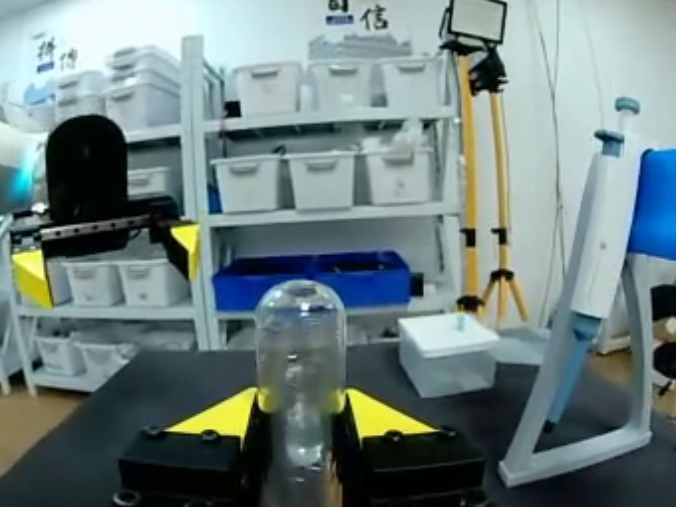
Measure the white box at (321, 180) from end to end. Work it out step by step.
Actual size ≈ 24.4 cm
Edges: (292, 182), (352, 179)
Size in the image = √((352 - 292)² + (182 - 179)²) = 60 px
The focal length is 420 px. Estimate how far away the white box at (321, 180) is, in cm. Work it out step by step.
Depth = focal length × actual size / size in the image = 420 × 24.4 / 60 = 170.8 cm
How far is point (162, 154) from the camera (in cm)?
225.3
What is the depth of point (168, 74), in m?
1.936
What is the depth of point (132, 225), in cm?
31.1
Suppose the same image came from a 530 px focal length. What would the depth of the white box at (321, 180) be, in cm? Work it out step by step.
Depth = focal length × actual size / size in the image = 530 × 24.4 / 60 = 215.5 cm
